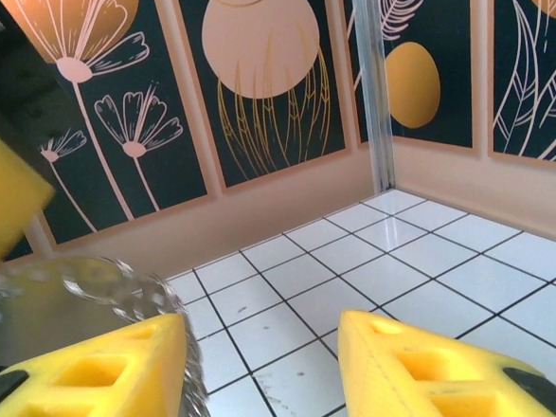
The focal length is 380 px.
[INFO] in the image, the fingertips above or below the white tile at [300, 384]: above
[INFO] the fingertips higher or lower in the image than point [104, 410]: higher
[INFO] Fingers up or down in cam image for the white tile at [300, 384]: down
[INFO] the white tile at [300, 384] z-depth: 17.1 inches
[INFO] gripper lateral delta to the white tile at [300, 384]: 2.1 inches to the right
